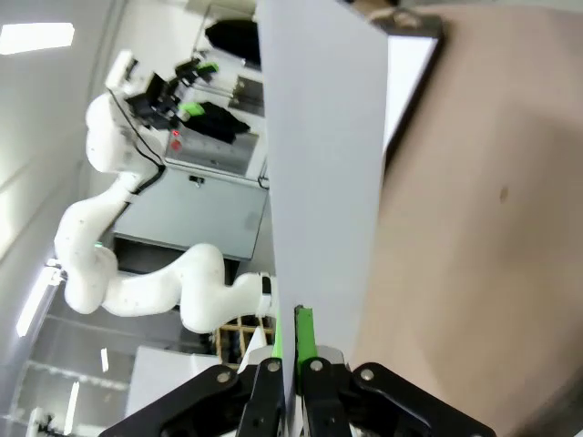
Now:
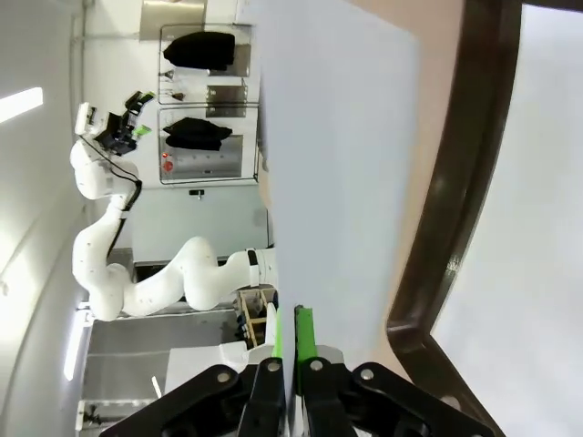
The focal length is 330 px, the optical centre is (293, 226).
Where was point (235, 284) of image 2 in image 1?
[240, 310]
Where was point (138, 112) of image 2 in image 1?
[189, 83]
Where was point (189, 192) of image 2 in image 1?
[189, 177]
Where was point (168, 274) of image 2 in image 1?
[164, 279]
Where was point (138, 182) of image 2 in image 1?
[162, 167]
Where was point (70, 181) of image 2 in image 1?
[73, 134]
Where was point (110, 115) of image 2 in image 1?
[155, 76]
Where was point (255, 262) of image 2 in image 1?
[268, 291]
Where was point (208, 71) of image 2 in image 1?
[243, 61]
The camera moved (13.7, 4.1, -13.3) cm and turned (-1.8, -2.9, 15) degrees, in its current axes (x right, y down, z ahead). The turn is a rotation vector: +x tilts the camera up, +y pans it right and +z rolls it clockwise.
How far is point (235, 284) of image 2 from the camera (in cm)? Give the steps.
Same point in image 1: (240, 310)
Lens distortion: small
Without the rotation = (240, 310) rotated by (1.8, 2.9, -15) degrees = (279, 307)
Shift in x = 279 − 235 = 44 px
Pixels from centre = 279 − 293 = -14 px
Depth = (focal length × move right − pixels from centre × move ahead) ÷ shift = (330 × 13.7 − (-14) × (-13.3)) ÷ 44 = (4521 − 186.2) ÷ 44 = 4334.8 ÷ 44 = 98.5 cm
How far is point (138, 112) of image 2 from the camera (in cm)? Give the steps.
Same point in image 1: (189, 83)
Lens distortion: too large to triangulate
Depth by eye ≈ 68.1 cm
